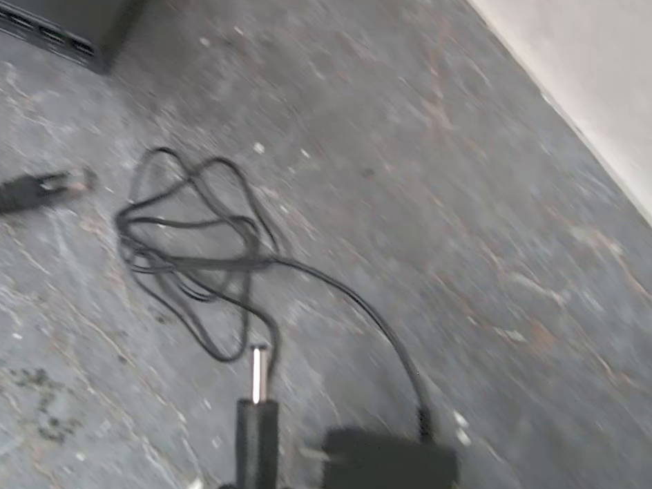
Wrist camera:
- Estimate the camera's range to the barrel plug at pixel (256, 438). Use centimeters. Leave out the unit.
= 8.5
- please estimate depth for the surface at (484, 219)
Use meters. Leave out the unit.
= 0.293
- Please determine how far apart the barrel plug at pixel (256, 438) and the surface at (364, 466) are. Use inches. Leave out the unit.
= 4.5
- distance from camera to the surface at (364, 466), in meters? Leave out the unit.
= 0.186
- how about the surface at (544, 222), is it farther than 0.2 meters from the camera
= Yep.
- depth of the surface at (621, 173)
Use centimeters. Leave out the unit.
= 37.8
